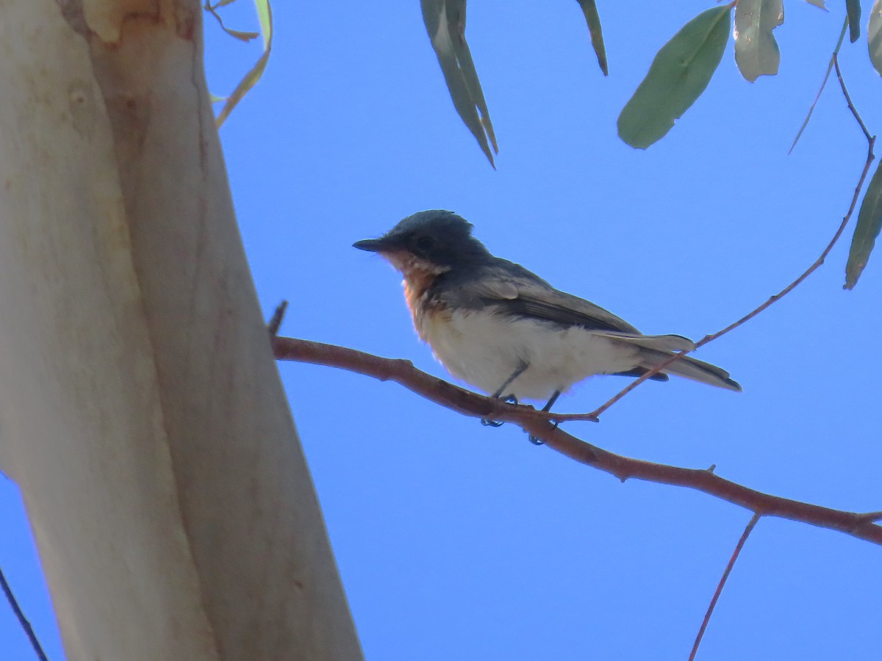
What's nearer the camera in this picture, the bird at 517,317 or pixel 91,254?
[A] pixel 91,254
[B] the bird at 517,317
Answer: [A] pixel 91,254
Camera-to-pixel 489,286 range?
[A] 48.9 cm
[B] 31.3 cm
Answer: [A] 48.9 cm
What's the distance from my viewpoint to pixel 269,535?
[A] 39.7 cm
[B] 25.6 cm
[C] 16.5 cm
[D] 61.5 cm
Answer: [B] 25.6 cm
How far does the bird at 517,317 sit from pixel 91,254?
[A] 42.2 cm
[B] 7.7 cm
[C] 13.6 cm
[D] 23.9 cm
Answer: [D] 23.9 cm
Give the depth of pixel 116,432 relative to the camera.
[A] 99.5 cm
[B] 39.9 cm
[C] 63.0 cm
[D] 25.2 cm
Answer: [D] 25.2 cm
